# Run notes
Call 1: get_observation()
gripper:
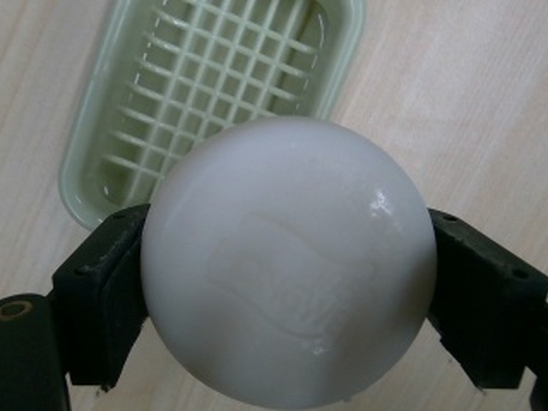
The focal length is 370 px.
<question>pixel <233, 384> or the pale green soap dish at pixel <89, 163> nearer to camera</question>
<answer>pixel <233, 384></answer>
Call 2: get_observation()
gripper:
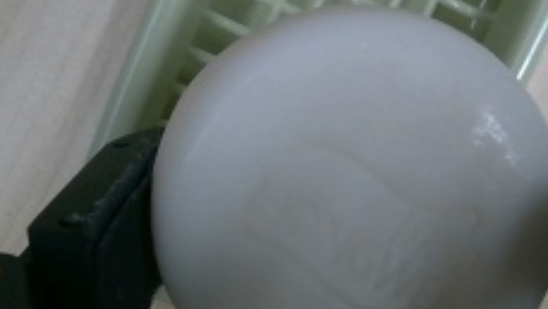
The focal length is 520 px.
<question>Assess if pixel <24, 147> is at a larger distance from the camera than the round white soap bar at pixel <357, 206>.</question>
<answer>Yes</answer>
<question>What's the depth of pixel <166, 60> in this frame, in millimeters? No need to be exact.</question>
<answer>121</answer>
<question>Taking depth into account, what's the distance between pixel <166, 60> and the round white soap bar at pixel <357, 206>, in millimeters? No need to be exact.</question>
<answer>67</answer>
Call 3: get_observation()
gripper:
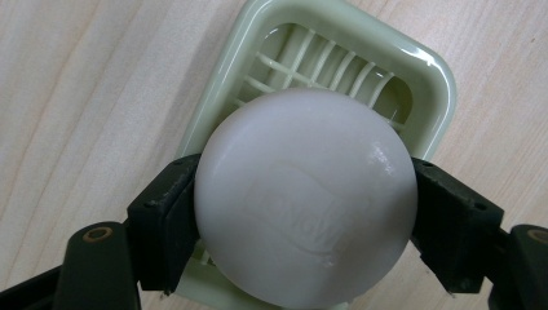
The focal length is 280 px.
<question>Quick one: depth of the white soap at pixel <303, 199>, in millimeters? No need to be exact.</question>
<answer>73</answer>
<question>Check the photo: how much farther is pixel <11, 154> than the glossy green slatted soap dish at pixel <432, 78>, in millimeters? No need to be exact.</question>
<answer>22</answer>
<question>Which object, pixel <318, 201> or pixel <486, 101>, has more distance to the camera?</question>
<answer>pixel <486, 101></answer>
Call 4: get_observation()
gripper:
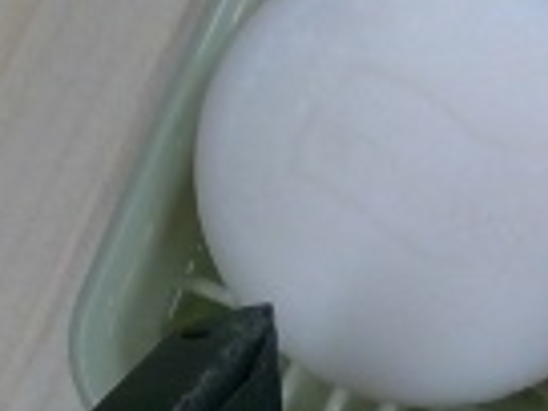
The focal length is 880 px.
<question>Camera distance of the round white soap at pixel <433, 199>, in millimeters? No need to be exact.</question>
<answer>115</answer>
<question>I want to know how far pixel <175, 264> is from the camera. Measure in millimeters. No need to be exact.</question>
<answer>153</answer>
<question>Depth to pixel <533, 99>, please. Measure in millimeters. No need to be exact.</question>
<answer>112</answer>
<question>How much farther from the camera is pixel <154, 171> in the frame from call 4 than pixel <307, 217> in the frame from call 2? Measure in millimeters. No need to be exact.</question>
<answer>72</answer>
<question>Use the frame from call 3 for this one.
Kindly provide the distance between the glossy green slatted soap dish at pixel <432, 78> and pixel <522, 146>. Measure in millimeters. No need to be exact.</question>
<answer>80</answer>
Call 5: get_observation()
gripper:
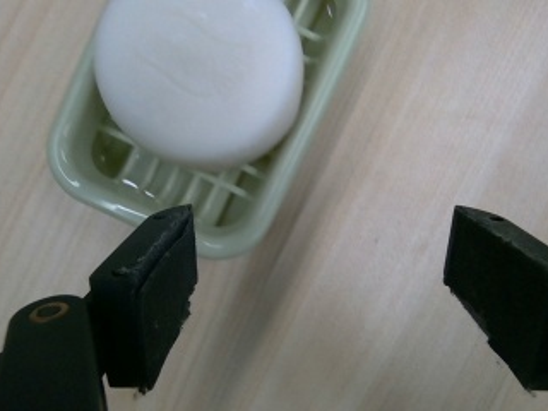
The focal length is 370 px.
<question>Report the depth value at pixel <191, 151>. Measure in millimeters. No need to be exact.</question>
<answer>115</answer>
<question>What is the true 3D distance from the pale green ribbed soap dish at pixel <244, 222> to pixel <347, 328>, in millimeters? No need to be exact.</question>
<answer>74</answer>
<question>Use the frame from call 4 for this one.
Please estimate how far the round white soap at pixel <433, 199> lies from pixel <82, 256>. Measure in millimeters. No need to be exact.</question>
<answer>85</answer>
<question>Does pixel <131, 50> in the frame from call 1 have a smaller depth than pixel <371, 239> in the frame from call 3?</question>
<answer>No</answer>
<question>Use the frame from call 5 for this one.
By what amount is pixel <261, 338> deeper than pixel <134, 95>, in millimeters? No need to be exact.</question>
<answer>55</answer>
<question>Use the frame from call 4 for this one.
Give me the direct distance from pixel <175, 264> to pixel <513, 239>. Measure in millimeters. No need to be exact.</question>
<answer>62</answer>
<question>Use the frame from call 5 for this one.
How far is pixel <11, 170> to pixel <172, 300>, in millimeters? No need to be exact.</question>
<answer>130</answer>
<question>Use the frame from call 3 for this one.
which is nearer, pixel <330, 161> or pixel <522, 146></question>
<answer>pixel <330, 161></answer>
